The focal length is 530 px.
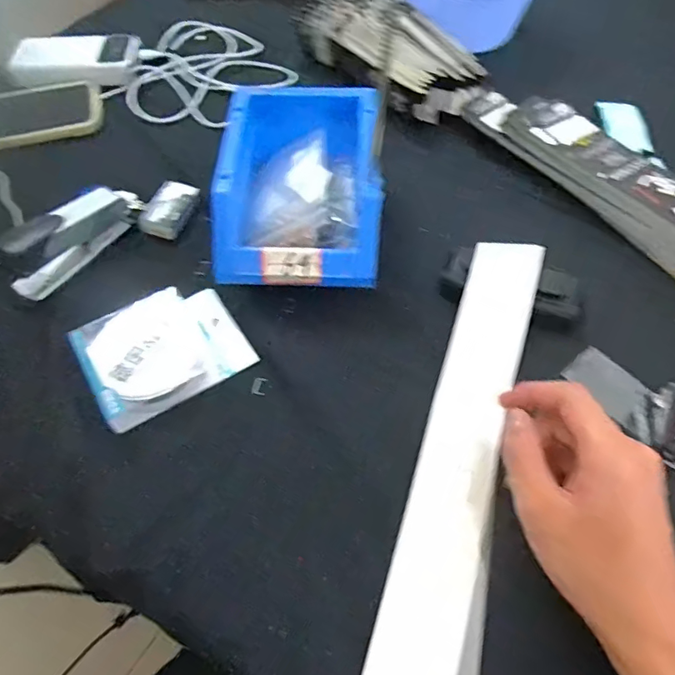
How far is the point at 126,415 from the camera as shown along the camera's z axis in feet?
1.159

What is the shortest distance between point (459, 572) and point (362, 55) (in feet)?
1.587

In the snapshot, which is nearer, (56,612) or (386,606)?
(386,606)

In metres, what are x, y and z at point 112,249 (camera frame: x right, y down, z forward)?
(-0.197, -0.077, 0.451)

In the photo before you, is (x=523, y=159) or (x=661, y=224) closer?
(x=661, y=224)

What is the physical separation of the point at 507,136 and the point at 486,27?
20.8 cm

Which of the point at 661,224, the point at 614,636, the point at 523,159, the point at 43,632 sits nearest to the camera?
the point at 614,636

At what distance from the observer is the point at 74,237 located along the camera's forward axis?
417 mm

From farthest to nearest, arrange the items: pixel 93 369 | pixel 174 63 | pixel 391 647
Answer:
pixel 174 63, pixel 93 369, pixel 391 647

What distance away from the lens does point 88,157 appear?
21.04 inches

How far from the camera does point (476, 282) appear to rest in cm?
41.7

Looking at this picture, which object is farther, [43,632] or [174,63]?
[43,632]

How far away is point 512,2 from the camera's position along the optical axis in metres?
0.614

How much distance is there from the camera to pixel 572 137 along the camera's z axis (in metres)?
0.492

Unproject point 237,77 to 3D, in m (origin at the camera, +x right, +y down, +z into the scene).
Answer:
(-0.114, -0.293, 0.588)

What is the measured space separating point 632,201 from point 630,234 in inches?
1.09

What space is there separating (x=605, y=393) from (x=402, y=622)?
242 mm

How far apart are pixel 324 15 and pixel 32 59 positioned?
1.051 feet

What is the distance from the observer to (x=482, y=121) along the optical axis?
1.701 ft

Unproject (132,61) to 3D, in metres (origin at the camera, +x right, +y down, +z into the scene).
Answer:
(-0.222, -0.298, 0.556)

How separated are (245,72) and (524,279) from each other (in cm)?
40.0

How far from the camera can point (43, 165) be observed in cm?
50.1

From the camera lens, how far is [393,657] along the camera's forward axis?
0.296 metres
